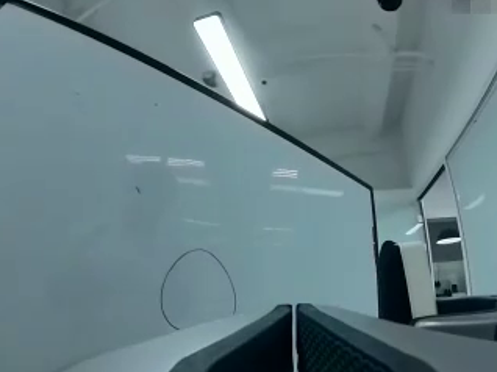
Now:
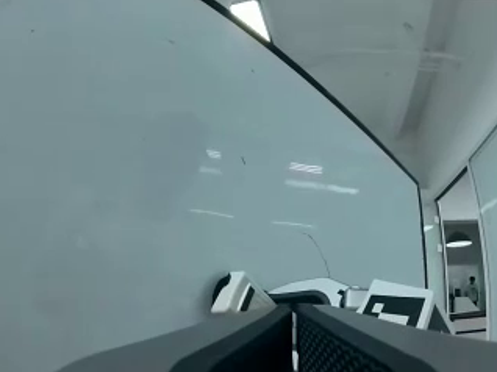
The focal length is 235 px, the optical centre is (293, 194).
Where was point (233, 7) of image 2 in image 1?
[196, 23]
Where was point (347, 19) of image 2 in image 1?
[316, 25]
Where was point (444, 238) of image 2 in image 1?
[430, 236]
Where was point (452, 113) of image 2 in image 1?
[428, 111]
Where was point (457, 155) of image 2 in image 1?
[434, 153]
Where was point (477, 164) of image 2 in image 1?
[453, 162]
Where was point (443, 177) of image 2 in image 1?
[423, 176]
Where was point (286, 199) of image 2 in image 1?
[188, 223]
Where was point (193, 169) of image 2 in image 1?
[94, 207]
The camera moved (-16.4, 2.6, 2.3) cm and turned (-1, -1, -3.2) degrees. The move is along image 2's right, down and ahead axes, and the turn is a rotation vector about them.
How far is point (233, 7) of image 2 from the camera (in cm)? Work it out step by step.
Same point in image 1: (196, 23)
Lens distortion: too large to triangulate
Depth ≈ 123.2 cm
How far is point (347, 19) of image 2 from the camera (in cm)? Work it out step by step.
Same point in image 1: (316, 25)
Lens distortion: too large to triangulate
Depth ≈ 179.3 cm
